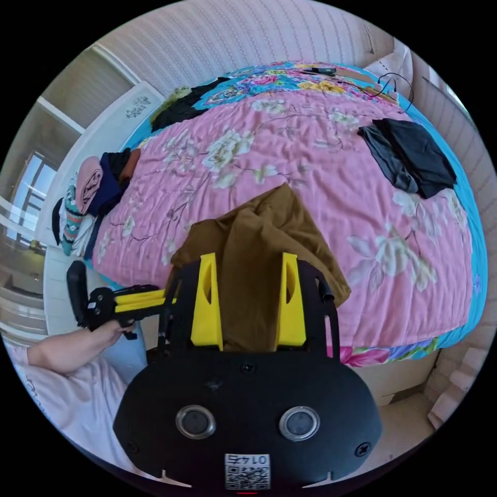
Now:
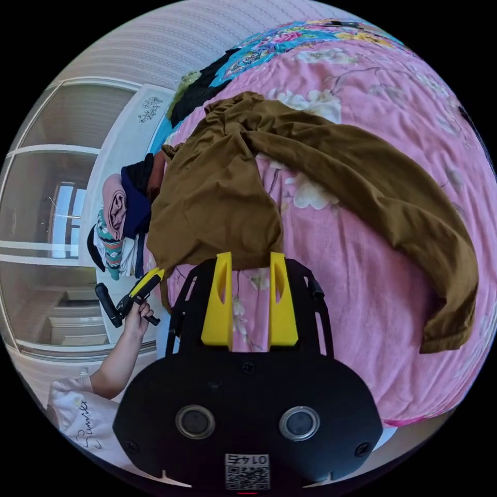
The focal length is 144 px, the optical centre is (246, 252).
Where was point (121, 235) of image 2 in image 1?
[86, 210]
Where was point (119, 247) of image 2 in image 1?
[79, 222]
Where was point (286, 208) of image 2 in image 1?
[208, 190]
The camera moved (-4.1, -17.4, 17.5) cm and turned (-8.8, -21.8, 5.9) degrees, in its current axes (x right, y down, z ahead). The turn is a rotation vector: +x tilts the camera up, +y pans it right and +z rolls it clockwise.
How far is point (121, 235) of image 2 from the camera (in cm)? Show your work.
Match in image 1: (86, 210)
Lens distortion: too large to triangulate
Depth ≈ 61.8 cm
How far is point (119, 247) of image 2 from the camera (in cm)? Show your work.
Match in image 1: (79, 222)
Lens distortion: too large to triangulate
Depth ≈ 70.0 cm
